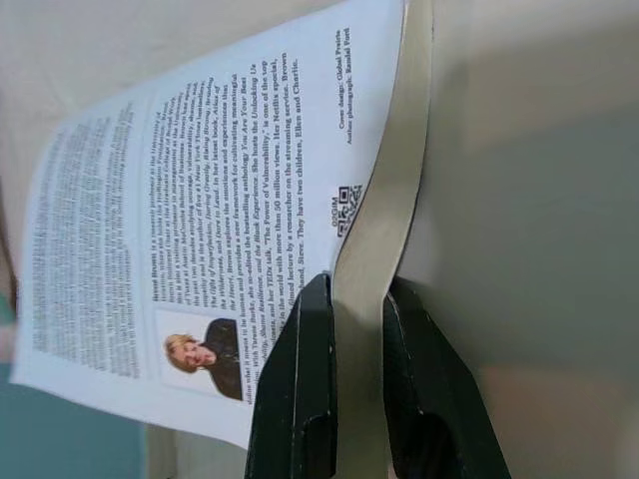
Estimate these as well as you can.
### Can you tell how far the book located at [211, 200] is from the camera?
0.115 meters

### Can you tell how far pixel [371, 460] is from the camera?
0.086 meters

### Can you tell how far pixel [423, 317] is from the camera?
0.086 meters

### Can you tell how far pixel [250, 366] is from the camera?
0.111 meters

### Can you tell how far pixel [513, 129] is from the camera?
0.091 meters

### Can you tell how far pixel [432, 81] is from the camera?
0.094 meters

